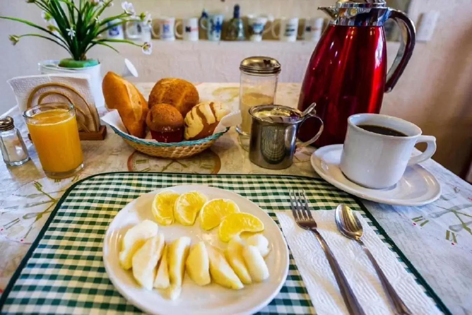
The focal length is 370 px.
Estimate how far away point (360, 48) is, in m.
0.523
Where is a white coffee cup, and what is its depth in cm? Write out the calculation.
Pixel: (381, 151)
Edges: (340, 159), (435, 138)
Span in pixels = √((435 − 340)² + (159 − 138)²) = 97 px
Actual span ≈ 12.2 cm
Distance from the camera = focal length × actual span ÷ span in pixels = 370 × 12.2 ÷ 97 = 46.5 cm
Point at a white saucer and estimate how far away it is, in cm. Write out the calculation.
Pixel: (395, 194)
Edges: (312, 164), (438, 196)
Span in pixels = √((438 − 312)² + (196 − 164)²) = 130 px
Actual span ≈ 17.2 cm
Distance from the camera = focal length × actual span ÷ span in pixels = 370 × 17.2 ÷ 130 = 49.0 cm
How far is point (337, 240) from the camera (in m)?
0.409
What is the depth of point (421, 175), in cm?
51.5
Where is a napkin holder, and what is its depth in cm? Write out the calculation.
Pixel: (78, 105)
Edges: (37, 86), (106, 133)
Span in pixels = √((106 − 37)² + (133 − 86)²) = 83 px
Actual span ≈ 12.6 cm
Distance from the camera = focal length × actual span ÷ span in pixels = 370 × 12.6 ÷ 83 = 56.2 cm
